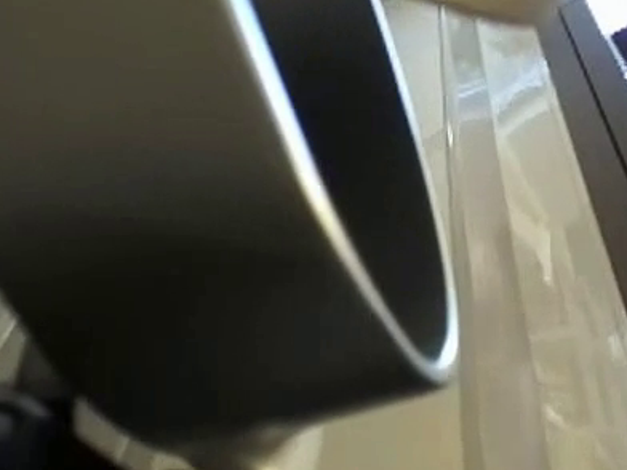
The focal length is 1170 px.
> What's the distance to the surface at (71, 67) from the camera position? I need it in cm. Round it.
10
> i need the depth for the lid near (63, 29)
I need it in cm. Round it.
9
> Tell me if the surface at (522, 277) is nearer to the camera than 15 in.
Nope.
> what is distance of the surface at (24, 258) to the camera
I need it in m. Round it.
0.10
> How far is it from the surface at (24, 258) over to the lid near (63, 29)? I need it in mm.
22
